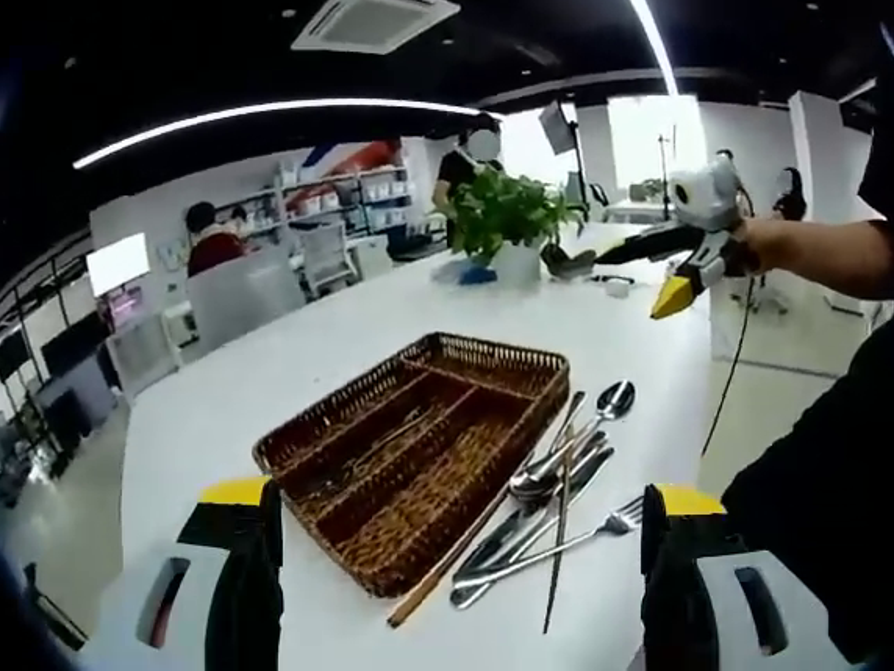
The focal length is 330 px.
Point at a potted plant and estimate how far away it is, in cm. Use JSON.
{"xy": [507, 216], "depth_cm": 78.0}
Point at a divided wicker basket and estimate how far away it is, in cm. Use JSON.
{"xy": [393, 463], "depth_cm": 29.9}
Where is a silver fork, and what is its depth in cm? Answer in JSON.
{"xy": [622, 521], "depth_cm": 23.3}
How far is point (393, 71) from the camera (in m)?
2.780
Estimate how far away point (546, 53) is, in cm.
270.9
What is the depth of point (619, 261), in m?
0.380
